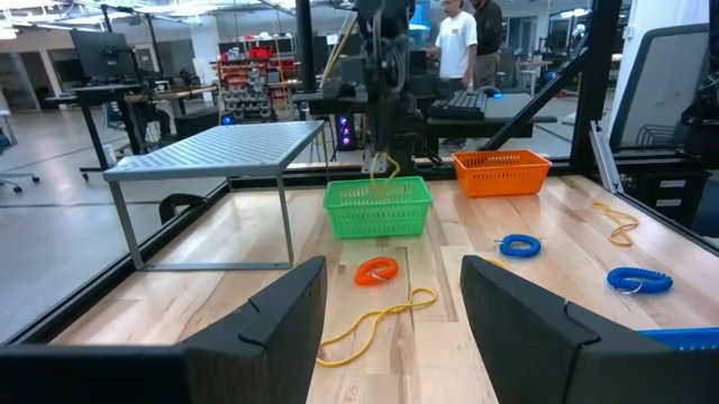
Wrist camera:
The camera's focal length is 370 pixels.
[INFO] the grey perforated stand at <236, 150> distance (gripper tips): 0.419 meters.
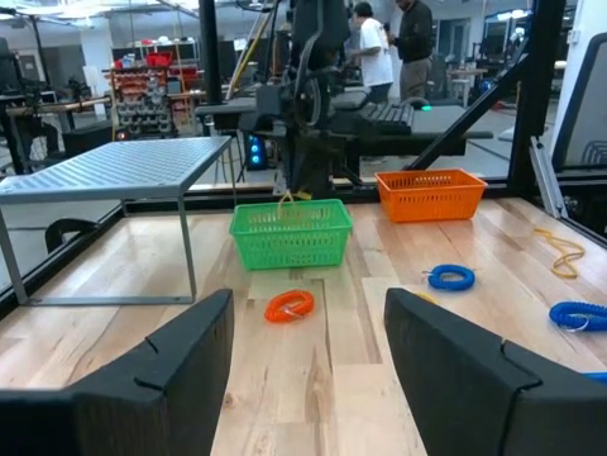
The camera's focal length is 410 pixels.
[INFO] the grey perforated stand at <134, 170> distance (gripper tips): 0.418 meters.
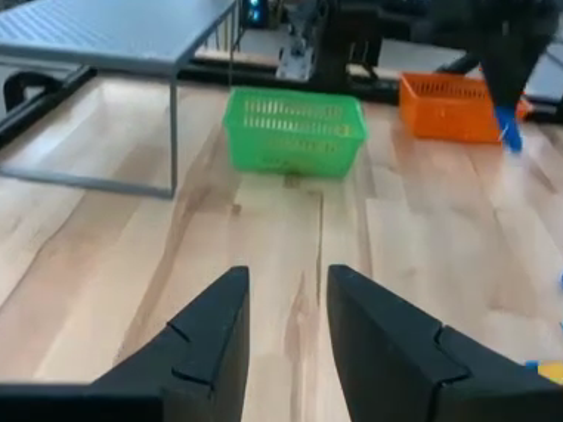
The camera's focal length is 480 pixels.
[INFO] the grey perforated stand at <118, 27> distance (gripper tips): 0.433 meters.
